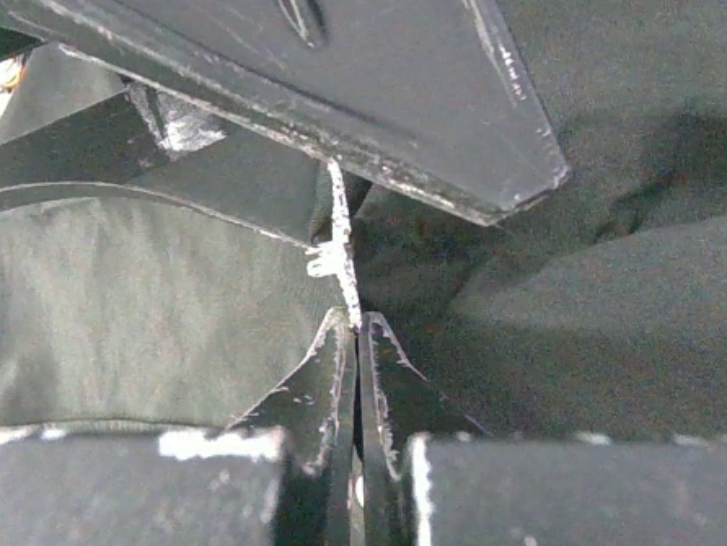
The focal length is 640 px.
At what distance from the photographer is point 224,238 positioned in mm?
281

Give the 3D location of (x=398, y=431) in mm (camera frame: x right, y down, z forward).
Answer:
(5, 21, 85)

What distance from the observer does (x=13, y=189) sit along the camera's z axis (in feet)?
0.539

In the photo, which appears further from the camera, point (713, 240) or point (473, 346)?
point (473, 346)

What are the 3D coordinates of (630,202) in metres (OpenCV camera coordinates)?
(0.062, -0.016, 0.148)

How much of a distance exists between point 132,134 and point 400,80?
0.111 meters

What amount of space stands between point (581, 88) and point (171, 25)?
11.0 cm

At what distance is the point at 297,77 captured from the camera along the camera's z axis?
7.9cm

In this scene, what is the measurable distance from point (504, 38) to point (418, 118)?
1.6 cm

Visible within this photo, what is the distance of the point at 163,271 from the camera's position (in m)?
0.306

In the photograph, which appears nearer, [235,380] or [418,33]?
[418,33]

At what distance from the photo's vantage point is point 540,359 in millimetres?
167

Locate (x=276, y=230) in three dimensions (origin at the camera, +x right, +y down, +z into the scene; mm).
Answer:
(-23, -11, 166)

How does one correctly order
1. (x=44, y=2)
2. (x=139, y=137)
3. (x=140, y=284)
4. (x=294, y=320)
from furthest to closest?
(x=140, y=284) > (x=294, y=320) > (x=139, y=137) > (x=44, y=2)

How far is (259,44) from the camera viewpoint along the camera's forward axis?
0.078 m

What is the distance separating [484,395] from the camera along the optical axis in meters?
0.185

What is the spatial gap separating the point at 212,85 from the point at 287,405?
0.148 ft

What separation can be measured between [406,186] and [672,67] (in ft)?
0.301

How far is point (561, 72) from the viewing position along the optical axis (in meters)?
0.161

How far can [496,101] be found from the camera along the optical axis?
8.3cm

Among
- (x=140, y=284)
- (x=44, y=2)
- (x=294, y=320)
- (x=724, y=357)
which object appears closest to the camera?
(x=44, y=2)

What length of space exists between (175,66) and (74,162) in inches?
4.15

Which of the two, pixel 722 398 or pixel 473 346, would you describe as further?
pixel 473 346
